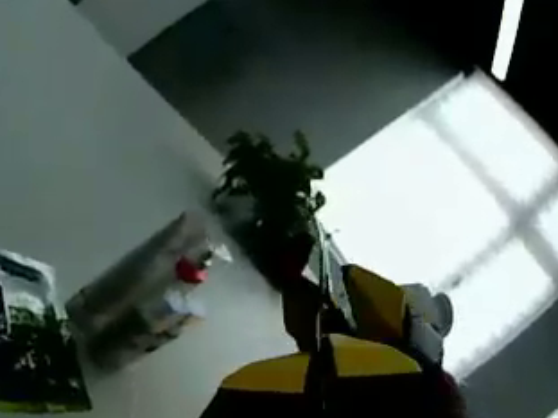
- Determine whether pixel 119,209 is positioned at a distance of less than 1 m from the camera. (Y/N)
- Y
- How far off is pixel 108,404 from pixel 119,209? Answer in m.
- about 0.36 m
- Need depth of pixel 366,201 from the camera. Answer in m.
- about 2.66 m
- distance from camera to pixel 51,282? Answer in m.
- about 0.35 m
